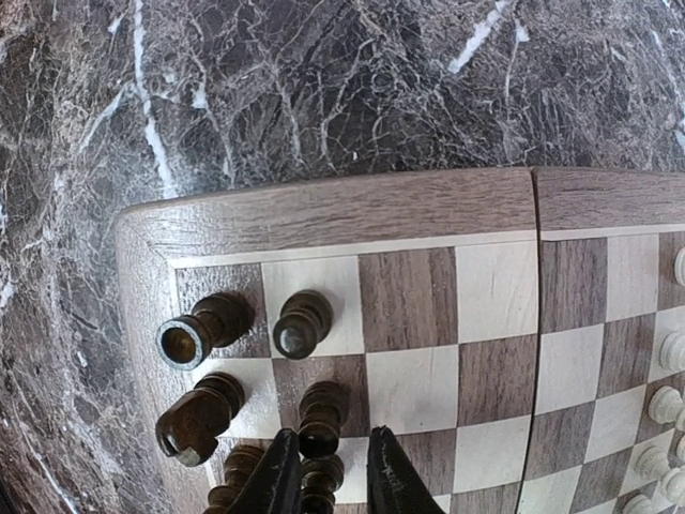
Looking at the spot at (291, 86) and the spot at (503, 391), the camera sits closer to the spot at (503, 391).
The scene depth at the spot at (137, 425) is fifteen centimetres.
Seen from the camera, the spot at (94, 472) lies at a depth of fifteen centimetres.
The depth of the spot at (173, 190) exceeds that of the spot at (633, 288) by three centimetres.
The distance of the spot at (173, 190) from the spot at (291, 86) is about six centimetres.
The distance from the camera to the spot at (411, 444) is eleven centimetres.
